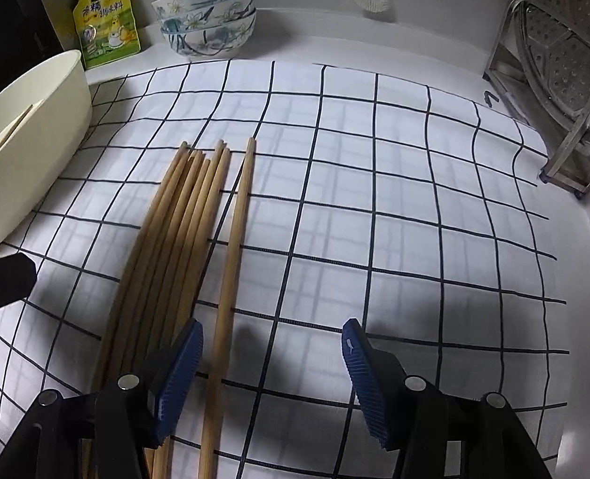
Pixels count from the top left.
> How far into the scene is point (115, 241), counting from the camera? (in centimetres)
17.1 cm.
> What depth would a depth sensor at the camera report for point (46, 224)? (in centimetres)
17.9 cm.
> In this image, is point (210, 360) over 21 cm away from the camera?
No.
> When you look at this photo, can you tell me which of the two, point (312, 397) or point (49, 230), is positioned farther away from the camera that took it?
Point (49, 230).
> Now find how far point (312, 397) is from point (221, 123). (in centimetres)
21.6 cm.
> How far would I have to move to get from point (210, 360) to point (46, 224) in a straight line? (in centimetres)
19.0 cm.
> What's the range from the camera to point (220, 341)? (in centimetres)
14.1 cm.
> Give the depth of point (221, 123) relative to the camera. (in centimetres)
22.8 cm.
